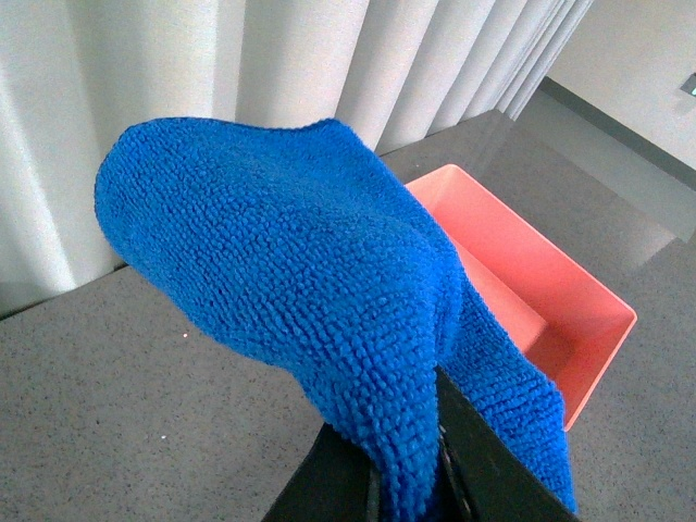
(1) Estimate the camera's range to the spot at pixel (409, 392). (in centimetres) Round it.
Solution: About 7 centimetres.
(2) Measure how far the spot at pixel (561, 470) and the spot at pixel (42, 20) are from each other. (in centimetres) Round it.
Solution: About 37 centimetres.
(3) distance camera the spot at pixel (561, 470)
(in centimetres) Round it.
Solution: About 10 centimetres.
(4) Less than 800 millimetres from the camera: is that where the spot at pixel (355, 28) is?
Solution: Yes.
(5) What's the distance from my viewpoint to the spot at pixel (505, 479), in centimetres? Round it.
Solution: About 6 centimetres.
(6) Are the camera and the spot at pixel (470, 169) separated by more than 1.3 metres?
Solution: No.
